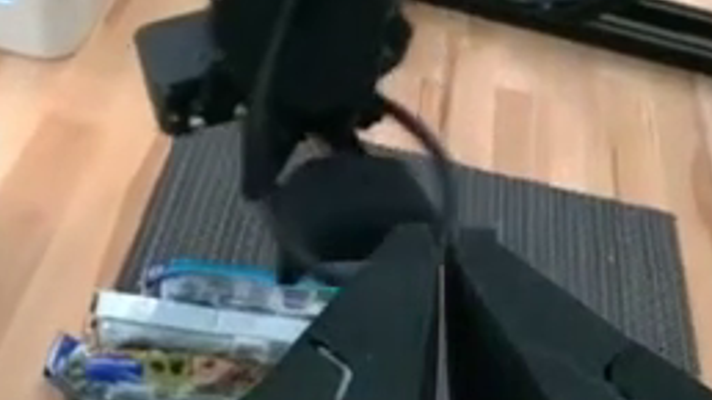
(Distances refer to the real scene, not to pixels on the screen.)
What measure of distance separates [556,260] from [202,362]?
0.250m

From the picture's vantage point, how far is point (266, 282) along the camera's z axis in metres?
0.523

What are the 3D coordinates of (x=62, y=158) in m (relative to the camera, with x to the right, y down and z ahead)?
(-0.189, -0.027, 0.575)

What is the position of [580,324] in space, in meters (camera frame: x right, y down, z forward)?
(0.020, 0.011, 0.080)

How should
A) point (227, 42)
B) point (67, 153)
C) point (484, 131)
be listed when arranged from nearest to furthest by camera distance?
point (227, 42)
point (67, 153)
point (484, 131)

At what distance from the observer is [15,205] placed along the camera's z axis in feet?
1.786

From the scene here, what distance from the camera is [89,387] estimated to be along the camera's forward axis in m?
0.461

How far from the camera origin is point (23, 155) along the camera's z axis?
56.8 cm

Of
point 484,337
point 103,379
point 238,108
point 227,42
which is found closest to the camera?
point 484,337

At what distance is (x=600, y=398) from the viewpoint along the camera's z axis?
0.066 m

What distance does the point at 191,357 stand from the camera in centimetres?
47.9

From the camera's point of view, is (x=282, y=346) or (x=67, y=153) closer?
(x=282, y=346)

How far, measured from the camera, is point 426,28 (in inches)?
28.88

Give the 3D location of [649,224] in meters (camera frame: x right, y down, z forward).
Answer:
(0.209, 0.017, 0.641)

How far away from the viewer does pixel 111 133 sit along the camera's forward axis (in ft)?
1.951

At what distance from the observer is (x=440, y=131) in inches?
25.91

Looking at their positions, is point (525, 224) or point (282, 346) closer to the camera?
point (282, 346)

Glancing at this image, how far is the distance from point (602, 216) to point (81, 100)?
0.372 meters

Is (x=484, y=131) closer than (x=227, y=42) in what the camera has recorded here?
No

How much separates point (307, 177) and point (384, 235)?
1.53 inches

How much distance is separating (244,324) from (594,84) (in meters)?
0.388

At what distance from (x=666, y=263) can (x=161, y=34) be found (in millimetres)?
398

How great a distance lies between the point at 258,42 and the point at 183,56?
75 millimetres
